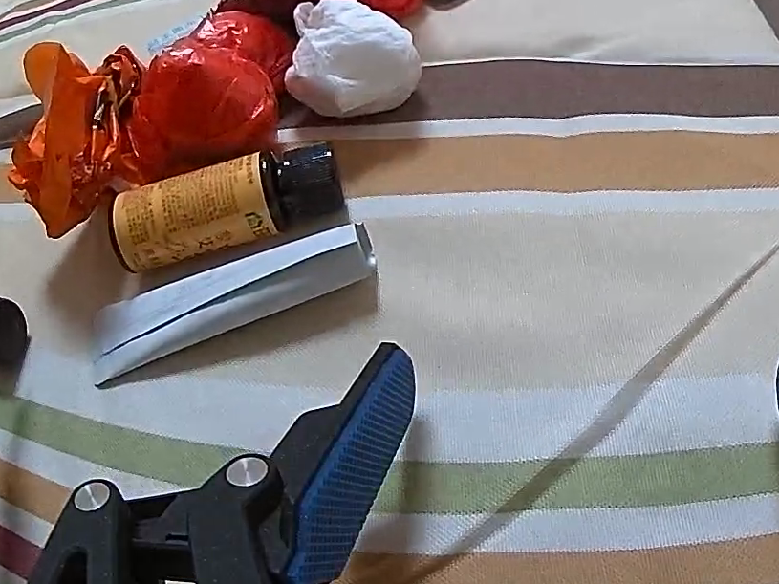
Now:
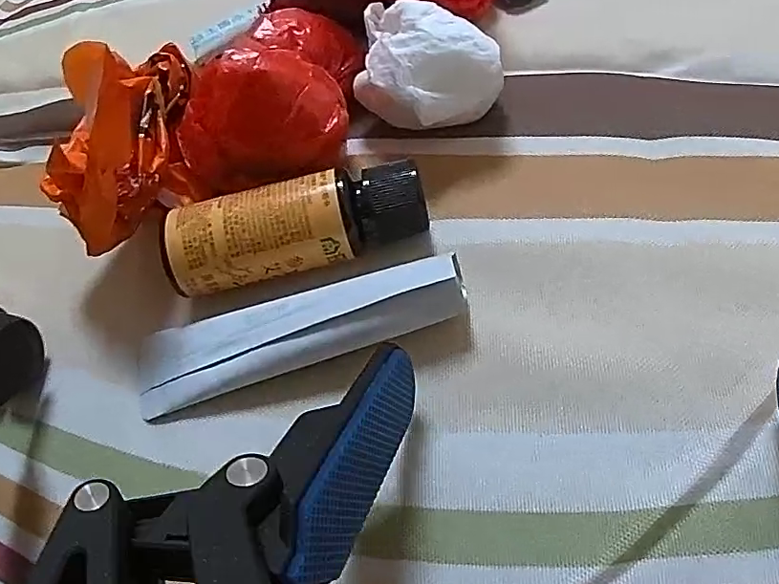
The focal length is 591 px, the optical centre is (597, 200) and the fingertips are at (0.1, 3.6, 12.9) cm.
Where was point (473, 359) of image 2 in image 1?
[377, 320]
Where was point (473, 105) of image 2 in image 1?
[388, 91]
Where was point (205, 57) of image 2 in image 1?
[156, 59]
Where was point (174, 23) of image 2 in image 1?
[133, 30]
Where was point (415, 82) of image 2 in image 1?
[334, 72]
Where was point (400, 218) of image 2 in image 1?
[318, 195]
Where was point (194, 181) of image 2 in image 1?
[142, 169]
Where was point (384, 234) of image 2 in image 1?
[305, 210]
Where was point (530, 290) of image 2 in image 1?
[436, 257]
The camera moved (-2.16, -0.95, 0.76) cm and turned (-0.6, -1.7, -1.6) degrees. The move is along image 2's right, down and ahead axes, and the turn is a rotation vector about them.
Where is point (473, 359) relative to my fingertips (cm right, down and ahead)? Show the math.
Same point in image 1: (377, 320)
Lens distortion: too large to triangulate
Depth by eye ≈ 12.8 cm
Right of the camera ≈ -2.8 cm
Down from the camera ≈ 3.6 cm
From the fingertips = (right, down, depth) - fingertips = (-2.8, 3.6, 12.8) - (0.1, 3.6, 12.9) = (-2.9, 0.0, -0.1) cm
Would closing now pinch that exact spot? maybe
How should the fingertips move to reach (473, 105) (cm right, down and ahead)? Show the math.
Same point in image 1: (388, 91)
Lens distortion: too large to triangulate
Depth by eye ≈ 16.0 cm
Right of the camera = (x - centre x) × depth / focal length = (473 - 597) × 16.0 / 591 = -3.4 cm
Down from the camera = (y - centre y) × depth / focal length = (105 - 200) × 16.0 / 591 = -2.6 cm
From the fingertips = (right, down, depth) - fingertips = (-3.4, -2.6, 16.0) - (0.1, 3.6, 12.9) = (-3.5, -6.2, 3.1) cm
Would closing now pinch that exact spot? no
